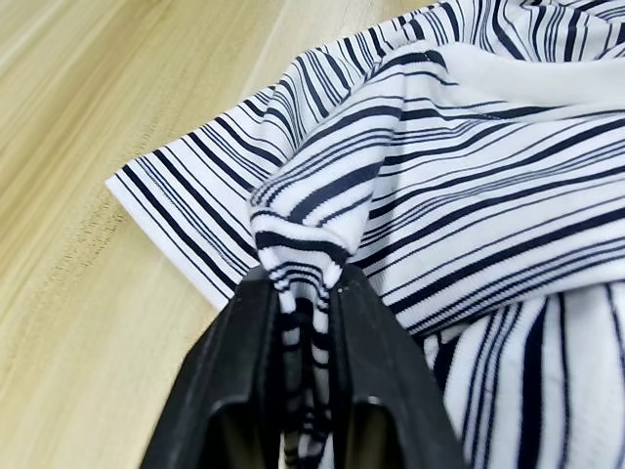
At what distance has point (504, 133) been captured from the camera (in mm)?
123

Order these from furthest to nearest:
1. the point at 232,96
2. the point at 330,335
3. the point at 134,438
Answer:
the point at 232,96 > the point at 134,438 > the point at 330,335

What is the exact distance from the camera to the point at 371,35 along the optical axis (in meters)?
0.167

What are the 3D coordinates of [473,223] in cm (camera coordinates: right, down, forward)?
(5.3, -0.9, 9.9)

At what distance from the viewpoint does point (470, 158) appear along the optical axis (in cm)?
12.0

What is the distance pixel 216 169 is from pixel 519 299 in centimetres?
13.0

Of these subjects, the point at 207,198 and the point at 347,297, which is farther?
the point at 207,198

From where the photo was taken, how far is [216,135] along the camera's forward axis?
0.488 ft

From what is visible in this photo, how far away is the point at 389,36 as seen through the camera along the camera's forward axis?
16.7 cm

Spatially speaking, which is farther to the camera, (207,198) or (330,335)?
(207,198)

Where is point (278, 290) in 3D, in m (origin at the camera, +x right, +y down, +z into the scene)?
(-0.009, 0.010, 0.071)

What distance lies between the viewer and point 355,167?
91mm

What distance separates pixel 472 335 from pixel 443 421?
0.154ft

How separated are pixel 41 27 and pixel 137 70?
13.4 cm

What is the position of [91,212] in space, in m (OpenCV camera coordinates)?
(-0.109, -0.018, 0.144)

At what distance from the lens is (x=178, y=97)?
176mm

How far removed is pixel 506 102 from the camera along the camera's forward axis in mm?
132

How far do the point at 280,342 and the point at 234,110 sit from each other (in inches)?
5.38

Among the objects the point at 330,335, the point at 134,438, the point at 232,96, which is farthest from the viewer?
the point at 232,96

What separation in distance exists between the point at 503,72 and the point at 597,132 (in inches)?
1.88

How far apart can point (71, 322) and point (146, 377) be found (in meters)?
0.044

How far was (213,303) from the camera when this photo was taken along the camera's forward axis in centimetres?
11.9

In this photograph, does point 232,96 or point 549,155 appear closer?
point 549,155
